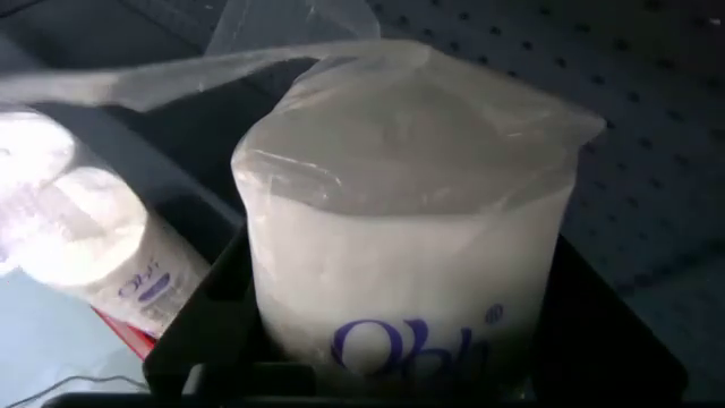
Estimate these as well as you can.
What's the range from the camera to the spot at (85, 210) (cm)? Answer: The estimated depth of the spot at (85, 210) from the camera is 22.9 centimetres.
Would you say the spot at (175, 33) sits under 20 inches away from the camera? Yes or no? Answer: No.
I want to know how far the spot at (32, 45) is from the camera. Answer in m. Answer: The range from the camera to the spot at (32, 45) is 0.593 metres.
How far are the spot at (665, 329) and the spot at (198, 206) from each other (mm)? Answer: Measured point to point, the spot at (665, 329) and the spot at (198, 206) are 488 millimetres apart.
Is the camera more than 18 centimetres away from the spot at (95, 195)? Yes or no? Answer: Yes.
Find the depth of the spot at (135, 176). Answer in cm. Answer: Relative to the camera, the spot at (135, 176) sits at a depth of 44.9 centimetres.
